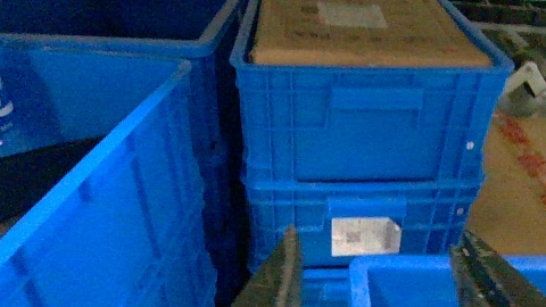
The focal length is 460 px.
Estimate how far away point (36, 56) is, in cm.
51.0
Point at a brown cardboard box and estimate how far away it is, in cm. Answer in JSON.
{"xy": [309, 26], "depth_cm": 61.7}
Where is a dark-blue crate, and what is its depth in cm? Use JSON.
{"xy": [317, 123], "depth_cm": 53.5}
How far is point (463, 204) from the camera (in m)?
0.618
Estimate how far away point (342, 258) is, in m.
0.651
